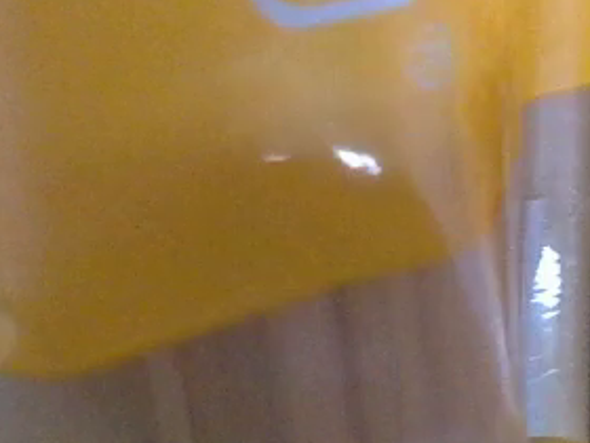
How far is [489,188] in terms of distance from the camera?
0.074 metres

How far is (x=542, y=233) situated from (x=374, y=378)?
1.31 inches

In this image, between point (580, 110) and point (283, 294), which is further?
point (580, 110)

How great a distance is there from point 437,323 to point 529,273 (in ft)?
0.092

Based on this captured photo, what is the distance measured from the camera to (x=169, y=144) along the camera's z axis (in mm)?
59

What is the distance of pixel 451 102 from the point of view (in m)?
0.067

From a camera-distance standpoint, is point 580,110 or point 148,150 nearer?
point 148,150

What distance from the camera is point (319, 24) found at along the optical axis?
6.0 cm

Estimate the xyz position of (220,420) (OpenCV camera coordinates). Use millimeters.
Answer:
(-6, 16, 66)

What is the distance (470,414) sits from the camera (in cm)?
7.5

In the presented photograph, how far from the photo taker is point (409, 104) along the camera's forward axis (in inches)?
2.55

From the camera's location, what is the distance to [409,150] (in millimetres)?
66

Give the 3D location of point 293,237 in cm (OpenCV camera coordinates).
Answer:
(0.0, 0.1, 6.4)

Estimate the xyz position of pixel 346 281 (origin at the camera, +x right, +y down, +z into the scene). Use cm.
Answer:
(0.4, 0.5, 6.6)

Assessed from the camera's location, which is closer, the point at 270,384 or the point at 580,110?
the point at 270,384

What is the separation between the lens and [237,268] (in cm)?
6.3

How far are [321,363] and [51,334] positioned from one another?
0.069ft

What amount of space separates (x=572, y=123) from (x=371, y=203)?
0.034 meters

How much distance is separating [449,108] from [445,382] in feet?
0.078

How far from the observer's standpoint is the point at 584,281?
0.099 meters
